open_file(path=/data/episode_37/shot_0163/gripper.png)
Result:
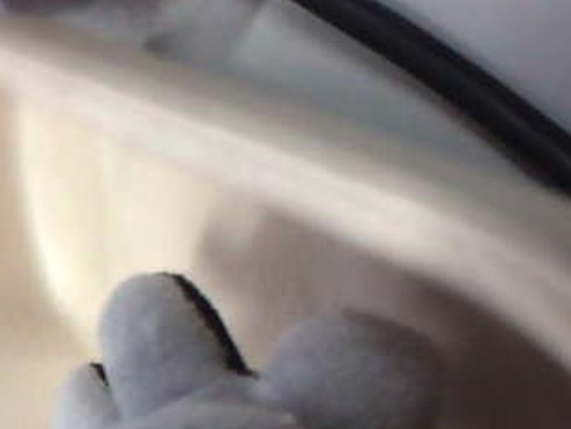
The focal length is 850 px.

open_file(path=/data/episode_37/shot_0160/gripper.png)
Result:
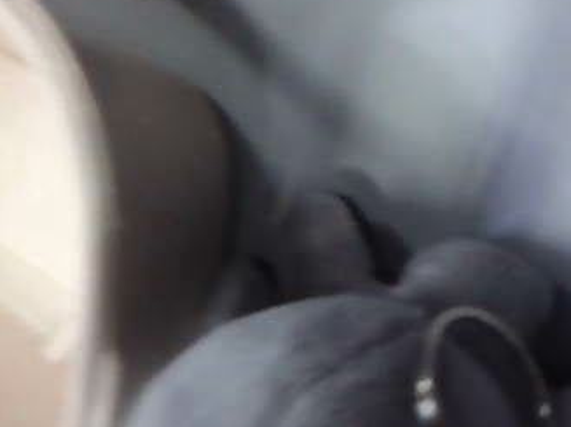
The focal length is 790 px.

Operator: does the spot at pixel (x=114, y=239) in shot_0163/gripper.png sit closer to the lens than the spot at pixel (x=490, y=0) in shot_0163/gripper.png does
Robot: Nope.
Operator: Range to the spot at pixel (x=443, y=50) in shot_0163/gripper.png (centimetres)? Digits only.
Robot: 14
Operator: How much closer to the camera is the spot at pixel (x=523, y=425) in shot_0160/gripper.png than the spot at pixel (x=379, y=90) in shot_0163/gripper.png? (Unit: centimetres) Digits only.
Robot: 4
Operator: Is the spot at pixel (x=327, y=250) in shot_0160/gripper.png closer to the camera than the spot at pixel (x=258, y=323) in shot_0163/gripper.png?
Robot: Yep.
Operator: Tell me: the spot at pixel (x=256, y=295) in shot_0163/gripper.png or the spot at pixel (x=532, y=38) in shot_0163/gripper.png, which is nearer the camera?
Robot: spot at pixel (x=532, y=38) in shot_0163/gripper.png
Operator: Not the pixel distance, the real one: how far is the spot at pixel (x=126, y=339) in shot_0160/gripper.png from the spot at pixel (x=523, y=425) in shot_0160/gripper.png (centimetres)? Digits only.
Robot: 6
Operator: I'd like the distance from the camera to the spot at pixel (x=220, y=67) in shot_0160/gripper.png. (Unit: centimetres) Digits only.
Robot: 16
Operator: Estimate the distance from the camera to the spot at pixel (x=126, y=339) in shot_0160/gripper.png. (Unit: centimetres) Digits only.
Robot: 12
